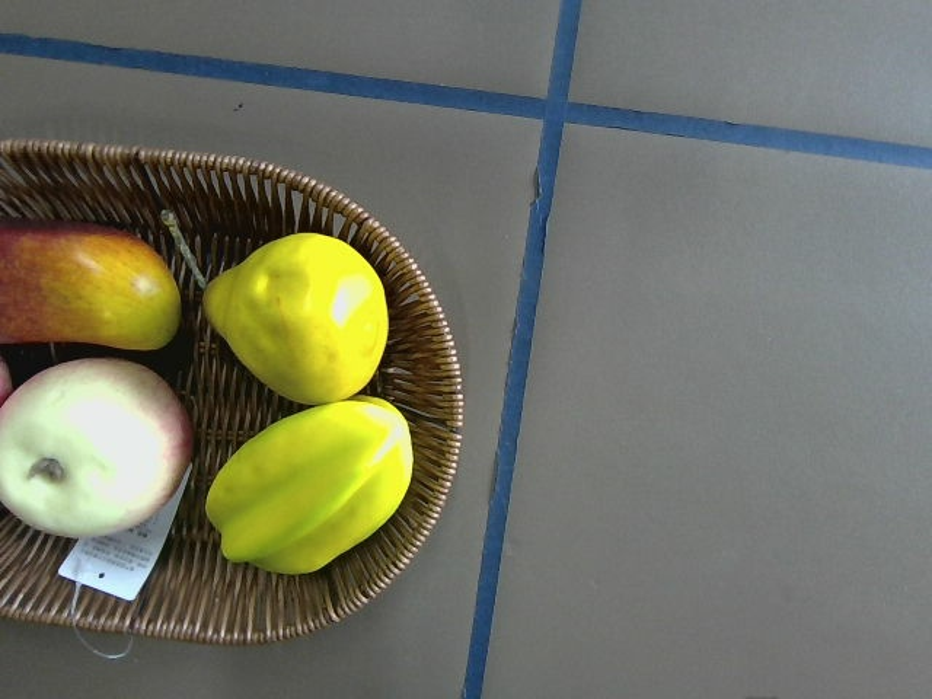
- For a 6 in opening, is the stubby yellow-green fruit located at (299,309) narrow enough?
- yes
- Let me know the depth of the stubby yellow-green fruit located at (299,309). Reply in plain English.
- From the lens, the stubby yellow-green fruit located at (299,309) is about 0.265 m away.
